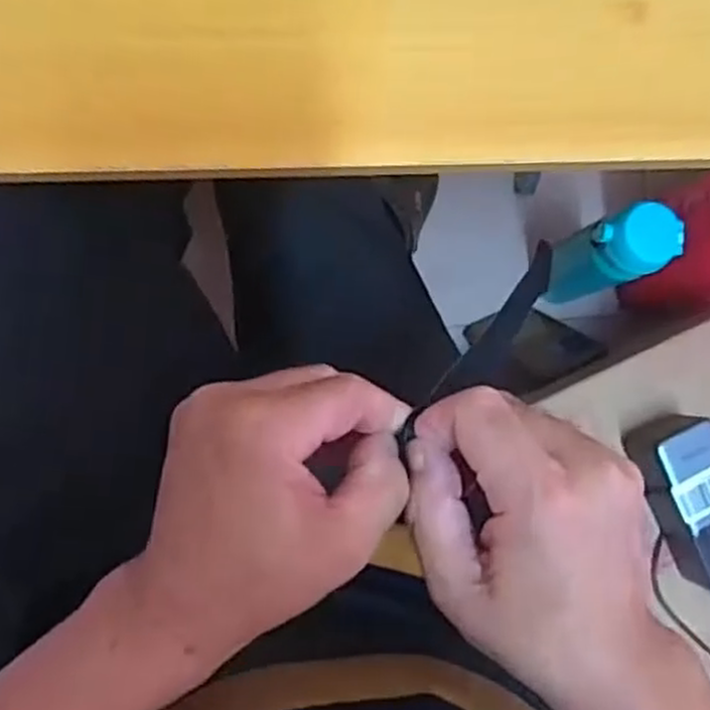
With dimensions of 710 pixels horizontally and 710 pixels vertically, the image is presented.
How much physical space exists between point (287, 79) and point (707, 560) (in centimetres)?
48.0

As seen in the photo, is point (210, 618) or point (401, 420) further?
point (401, 420)

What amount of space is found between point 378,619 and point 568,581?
132 mm

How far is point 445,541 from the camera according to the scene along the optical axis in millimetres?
300

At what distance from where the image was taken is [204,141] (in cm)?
35.2

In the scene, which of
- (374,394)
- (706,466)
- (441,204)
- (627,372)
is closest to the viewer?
(374,394)

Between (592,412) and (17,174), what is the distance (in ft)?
1.537

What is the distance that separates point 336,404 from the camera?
0.294 m

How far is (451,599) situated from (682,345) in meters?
0.448

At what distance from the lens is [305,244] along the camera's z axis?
51.9 cm

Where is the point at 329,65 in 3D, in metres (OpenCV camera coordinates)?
(-0.011, -0.131, 0.360)

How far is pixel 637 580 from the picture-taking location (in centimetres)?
29.4

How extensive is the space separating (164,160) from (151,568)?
6.84 inches

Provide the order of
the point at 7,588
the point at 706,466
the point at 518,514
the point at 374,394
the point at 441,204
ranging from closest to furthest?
the point at 518,514
the point at 374,394
the point at 7,588
the point at 706,466
the point at 441,204

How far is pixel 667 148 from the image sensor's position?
37.4 centimetres

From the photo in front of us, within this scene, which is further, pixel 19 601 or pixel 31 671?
pixel 19 601

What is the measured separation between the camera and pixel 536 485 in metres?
0.275

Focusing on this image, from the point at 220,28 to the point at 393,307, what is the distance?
8.96 inches

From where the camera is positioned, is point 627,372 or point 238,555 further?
point 627,372

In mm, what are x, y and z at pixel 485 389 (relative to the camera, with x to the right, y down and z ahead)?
(49, 13, 298)

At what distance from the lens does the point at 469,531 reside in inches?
11.94

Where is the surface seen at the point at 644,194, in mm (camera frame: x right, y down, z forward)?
(331, -183, 905)

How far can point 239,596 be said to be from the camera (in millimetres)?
281
